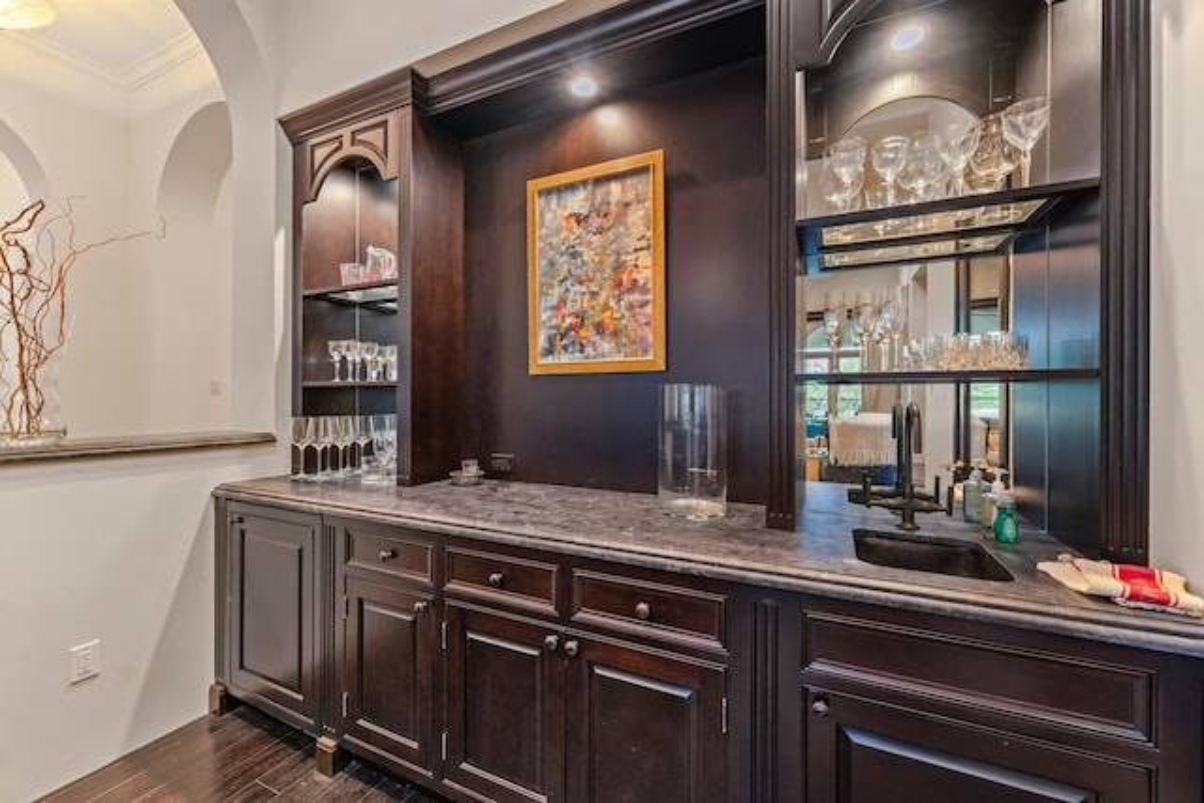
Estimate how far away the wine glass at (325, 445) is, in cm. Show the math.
Endpoints: (325, 416), (325, 475)
Actual span ≈ 26.7 cm
Apparent span = 475 − 416 = 59 px
Focal length ≈ 520 px
Distance = focal length × actual span / apparent span = 520 × 26.7 / 59 = 235.3 cm
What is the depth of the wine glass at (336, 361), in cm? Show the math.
Endpoints: (336, 340), (336, 381)
Actual span ≈ 19.7 cm
Apparent span = 381 − 340 = 41 px
Distance = focal length × actual span / apparent span = 520 × 19.7 / 41 = 249.9 cm
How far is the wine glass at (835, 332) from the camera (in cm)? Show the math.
Endpoints: (834, 293), (834, 372)
Actual span ≈ 25.4 cm
Apparent span = 372 − 293 = 79 px
Distance = focal length × actual span / apparent span = 520 × 25.4 / 79 = 167.2 cm
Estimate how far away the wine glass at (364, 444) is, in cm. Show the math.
Endpoints: (365, 416), (365, 480)
Actual span ≈ 30.5 cm
Apparent span = 480 − 416 = 64 px
Distance = focal length × actual span / apparent span = 520 × 30.5 / 64 = 247.8 cm
